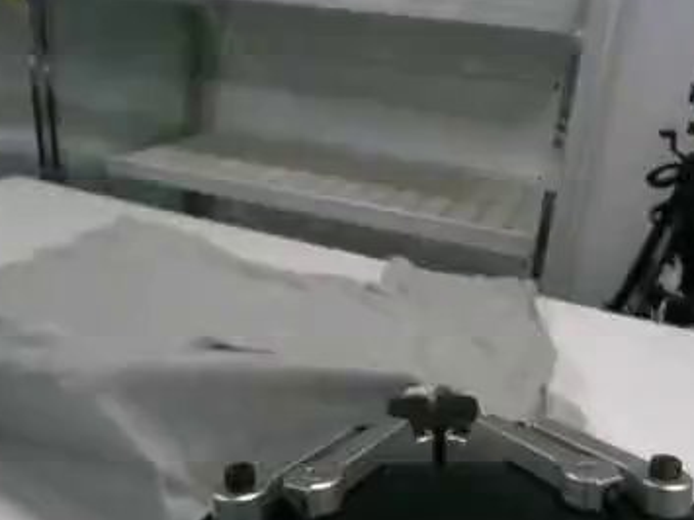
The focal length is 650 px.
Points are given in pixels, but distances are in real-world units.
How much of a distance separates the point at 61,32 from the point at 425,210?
751 millimetres

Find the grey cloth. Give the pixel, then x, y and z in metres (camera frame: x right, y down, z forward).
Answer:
(133, 329), at (-0.186, 0.061, 0.590)

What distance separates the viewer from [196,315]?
2.043 feet

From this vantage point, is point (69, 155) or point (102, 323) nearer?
point (102, 323)

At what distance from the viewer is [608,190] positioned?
4.786 ft

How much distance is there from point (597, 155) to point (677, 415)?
1054 millimetres

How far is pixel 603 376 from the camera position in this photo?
55.0cm

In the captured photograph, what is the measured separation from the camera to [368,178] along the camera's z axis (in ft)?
4.418

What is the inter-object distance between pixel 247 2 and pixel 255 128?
0.290m

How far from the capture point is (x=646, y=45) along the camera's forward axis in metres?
1.369

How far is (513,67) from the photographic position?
134.0 centimetres

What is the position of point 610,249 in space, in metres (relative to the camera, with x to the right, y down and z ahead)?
(0.630, -0.026, 1.487)

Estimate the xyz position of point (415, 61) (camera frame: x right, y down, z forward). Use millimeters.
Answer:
(153, -437, 1428)

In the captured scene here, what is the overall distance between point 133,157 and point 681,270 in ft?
3.596

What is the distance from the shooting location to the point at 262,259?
0.759m

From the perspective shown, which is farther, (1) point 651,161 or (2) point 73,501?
(1) point 651,161

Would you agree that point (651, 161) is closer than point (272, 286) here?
No

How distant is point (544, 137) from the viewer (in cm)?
135.1
